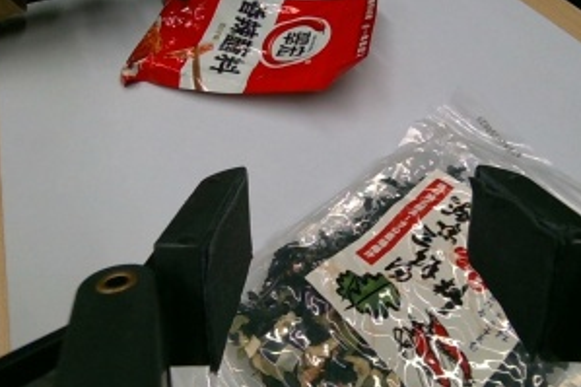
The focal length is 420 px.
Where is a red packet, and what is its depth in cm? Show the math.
Pixel: (228, 45)
Opposite edges: (132, 51), (373, 31)
Size in the image = √((373 − 132)² + (51 − 31)²) = 242 px
True size ≈ 20.9 cm
Distance = focal length × true size / size in the image = 420 × 20.9 / 242 = 36.3 cm
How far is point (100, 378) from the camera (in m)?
0.05
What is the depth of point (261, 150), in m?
0.32
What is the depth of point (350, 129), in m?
0.34
